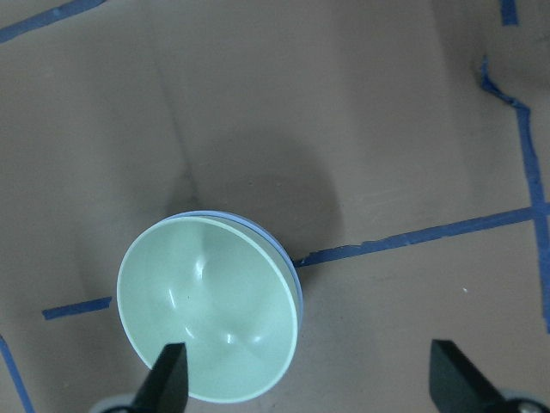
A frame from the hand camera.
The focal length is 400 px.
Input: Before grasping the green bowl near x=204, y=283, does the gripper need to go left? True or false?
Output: True
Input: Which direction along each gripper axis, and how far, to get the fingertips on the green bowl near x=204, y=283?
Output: Left by 0.073 m / down by 0.026 m / forward by 0.173 m
